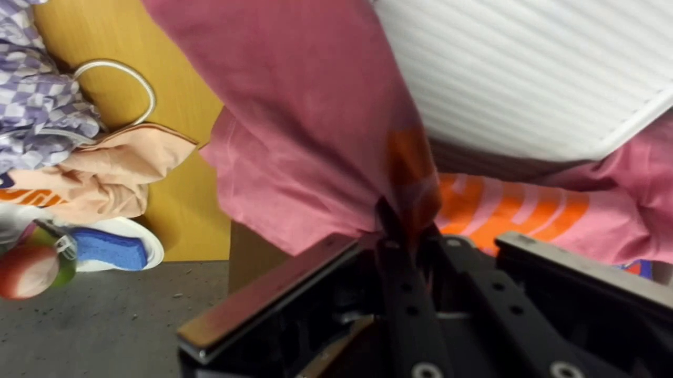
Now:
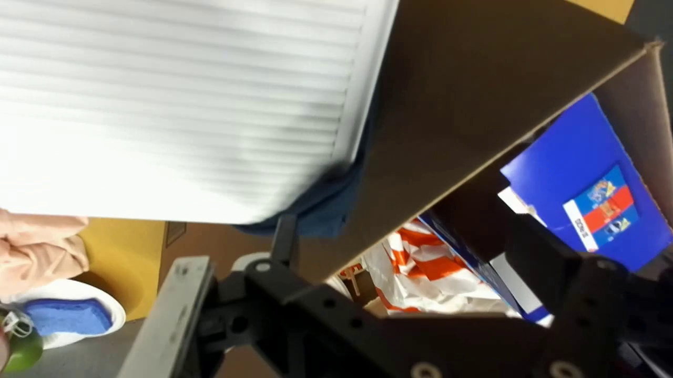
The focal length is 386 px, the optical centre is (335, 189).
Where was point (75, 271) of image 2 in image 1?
[135, 213]
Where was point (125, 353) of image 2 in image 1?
[149, 290]
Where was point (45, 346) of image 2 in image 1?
[77, 269]
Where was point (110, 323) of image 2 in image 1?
[146, 262]
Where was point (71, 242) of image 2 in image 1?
[141, 188]
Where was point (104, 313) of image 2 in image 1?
[144, 252]
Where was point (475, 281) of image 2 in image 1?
hidden
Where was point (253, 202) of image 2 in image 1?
hidden
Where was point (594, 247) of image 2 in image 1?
hidden
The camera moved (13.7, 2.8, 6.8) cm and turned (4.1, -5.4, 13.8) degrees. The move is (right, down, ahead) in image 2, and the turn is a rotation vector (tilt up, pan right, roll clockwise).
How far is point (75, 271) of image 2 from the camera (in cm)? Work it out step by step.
Same point in image 1: (135, 213)
Lens distortion: small
Corrected for the turn = (135, 213) rotated by (-4.1, 5.4, -13.8) degrees = (191, 281)
Parallax in x = 191 - 75 = 116 px
Pixels from centre = 191 - 335 = -144 px
Depth = (focal length · move right - pixels from centre · move ahead) / parallax = (386 · 13.7 - (-144) · 6.8) / 116 = (5288.2 - (-979.2)) / 116 = 6267.4 / 116 = 54.0 cm
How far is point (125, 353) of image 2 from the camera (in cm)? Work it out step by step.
Same point in image 1: (149, 290)
Lens distortion: small
Corrected for the turn = (149, 290) rotated by (-4.1, 5.4, -13.8) degrees = (220, 353)
Parallax in x = 220 - 125 = 95 px
Pixels from centre = 220 - 335 = -115 px
Depth = (focal length · move right - pixels from centre · move ahead) / parallax = (386 · 13.7 - (-115) · 6.8) / 95 = (5288.2 - (-782)) / 95 = 6070.2 / 95 = 63.9 cm
